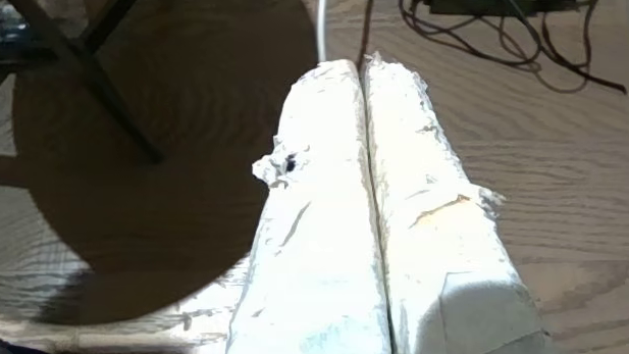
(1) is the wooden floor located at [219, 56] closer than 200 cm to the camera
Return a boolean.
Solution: true
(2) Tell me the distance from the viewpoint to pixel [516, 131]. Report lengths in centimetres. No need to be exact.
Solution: Estimated at 67 cm.
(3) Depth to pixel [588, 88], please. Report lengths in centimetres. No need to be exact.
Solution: Looks like 68 cm.
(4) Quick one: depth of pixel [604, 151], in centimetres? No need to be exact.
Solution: The depth is 66 cm.
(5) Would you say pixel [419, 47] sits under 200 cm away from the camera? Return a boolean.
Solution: true
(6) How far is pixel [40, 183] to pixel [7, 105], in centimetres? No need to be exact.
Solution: Around 10 cm.
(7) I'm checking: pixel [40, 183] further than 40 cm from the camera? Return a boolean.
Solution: true
